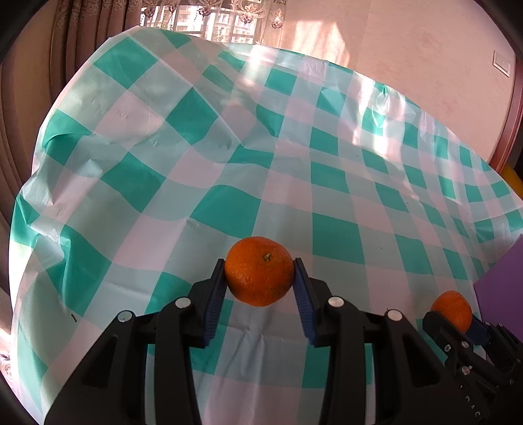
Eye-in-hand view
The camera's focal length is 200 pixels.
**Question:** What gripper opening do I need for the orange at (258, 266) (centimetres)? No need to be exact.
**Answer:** Best guess: 4 centimetres.

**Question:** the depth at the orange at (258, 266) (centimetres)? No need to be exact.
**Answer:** I'd say 10 centimetres.

